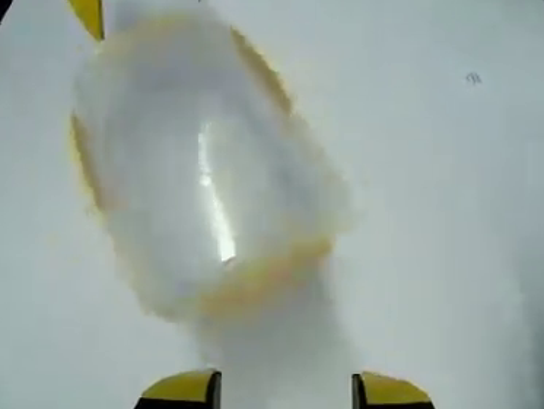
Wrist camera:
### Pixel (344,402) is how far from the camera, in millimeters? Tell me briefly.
Pixel (344,402) sits 165 mm from the camera.

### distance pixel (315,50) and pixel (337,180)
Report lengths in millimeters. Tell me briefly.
Taking depth into account, pixel (315,50) and pixel (337,180) are 132 mm apart.

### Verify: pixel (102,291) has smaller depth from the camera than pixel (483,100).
yep

